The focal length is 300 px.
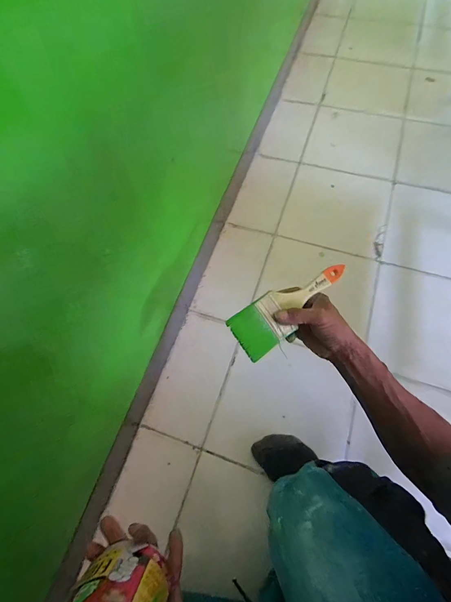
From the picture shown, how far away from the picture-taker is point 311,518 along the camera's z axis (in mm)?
230

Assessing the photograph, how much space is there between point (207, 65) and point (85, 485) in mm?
1393

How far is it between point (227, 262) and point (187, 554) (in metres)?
0.784

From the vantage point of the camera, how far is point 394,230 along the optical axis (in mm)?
893

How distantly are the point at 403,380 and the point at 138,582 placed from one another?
699mm

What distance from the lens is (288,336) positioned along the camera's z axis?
1.518 feet

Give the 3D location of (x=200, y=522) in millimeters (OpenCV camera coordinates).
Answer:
(-68, 610, 817)

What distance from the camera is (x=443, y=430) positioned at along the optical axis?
40.9 cm

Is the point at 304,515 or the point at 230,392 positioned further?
the point at 230,392

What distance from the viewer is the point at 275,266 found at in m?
0.817

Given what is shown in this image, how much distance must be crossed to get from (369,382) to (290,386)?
29.1 centimetres

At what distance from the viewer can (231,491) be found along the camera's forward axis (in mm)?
862

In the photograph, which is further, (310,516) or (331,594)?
(310,516)

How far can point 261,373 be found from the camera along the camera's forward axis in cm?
72.1

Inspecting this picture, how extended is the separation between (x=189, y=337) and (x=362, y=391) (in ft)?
1.445

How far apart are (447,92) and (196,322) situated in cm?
127.2

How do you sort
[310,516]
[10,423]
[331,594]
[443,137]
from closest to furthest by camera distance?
[331,594] → [310,516] → [10,423] → [443,137]

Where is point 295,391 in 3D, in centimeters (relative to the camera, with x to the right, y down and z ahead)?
(16.5, 21.4, 70.4)

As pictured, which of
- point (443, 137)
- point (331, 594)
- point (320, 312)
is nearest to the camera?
point (331, 594)

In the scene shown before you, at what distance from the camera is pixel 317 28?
1.420 meters

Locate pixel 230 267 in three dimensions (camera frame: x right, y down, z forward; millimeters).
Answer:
(14, -96, 861)

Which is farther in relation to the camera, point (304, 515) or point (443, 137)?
point (443, 137)

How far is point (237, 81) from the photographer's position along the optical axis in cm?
111.4
